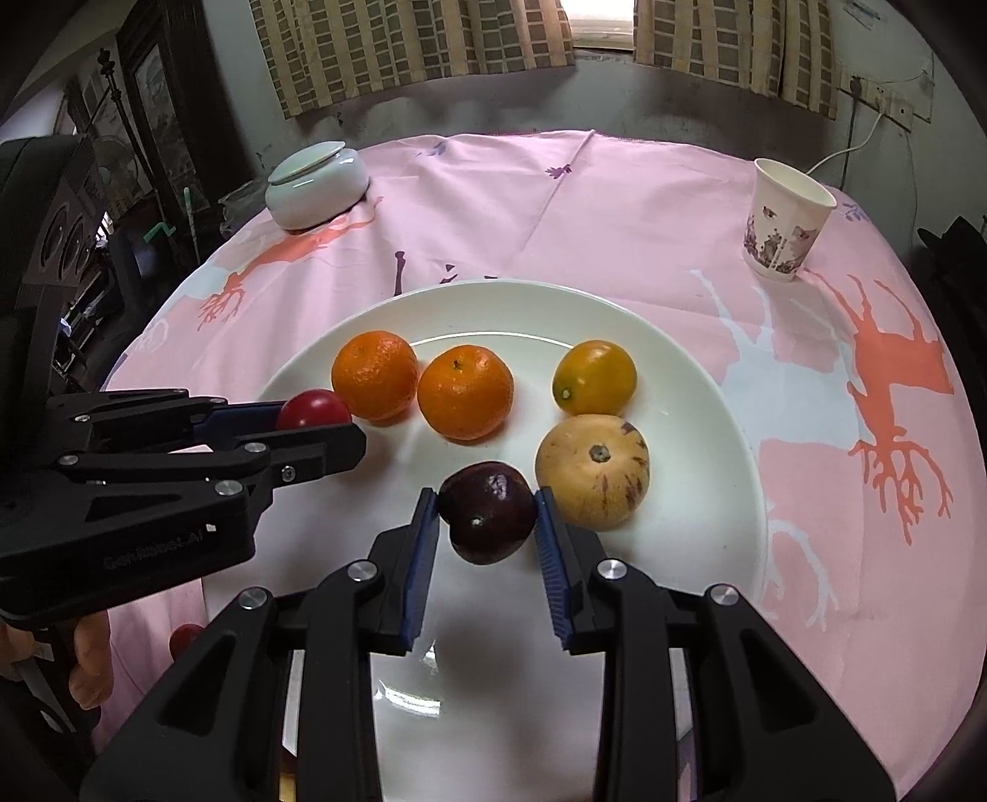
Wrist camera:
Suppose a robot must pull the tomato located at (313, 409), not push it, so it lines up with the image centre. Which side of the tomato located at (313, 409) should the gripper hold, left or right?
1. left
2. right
2. right
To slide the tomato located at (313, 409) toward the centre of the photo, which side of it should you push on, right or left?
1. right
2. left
2. left
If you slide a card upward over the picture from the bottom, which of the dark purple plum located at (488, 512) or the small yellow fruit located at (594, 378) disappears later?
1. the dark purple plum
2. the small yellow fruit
2. the small yellow fruit
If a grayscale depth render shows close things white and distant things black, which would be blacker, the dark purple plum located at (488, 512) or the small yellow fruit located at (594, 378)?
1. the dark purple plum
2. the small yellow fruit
2. the small yellow fruit
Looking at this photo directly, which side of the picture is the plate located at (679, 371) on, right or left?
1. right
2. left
1. right
